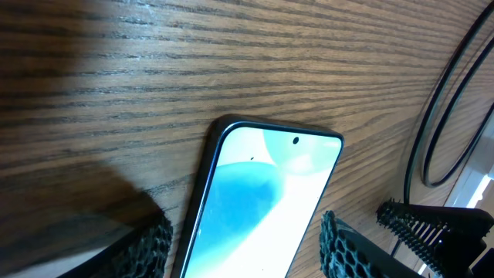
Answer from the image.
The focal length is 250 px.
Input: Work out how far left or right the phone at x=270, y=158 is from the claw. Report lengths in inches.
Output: I'd say 0.4 in to the right.
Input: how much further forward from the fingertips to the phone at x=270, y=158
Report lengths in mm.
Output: About 20 mm.
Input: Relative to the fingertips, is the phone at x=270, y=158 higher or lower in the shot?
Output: The phone at x=270, y=158 is higher in the shot.
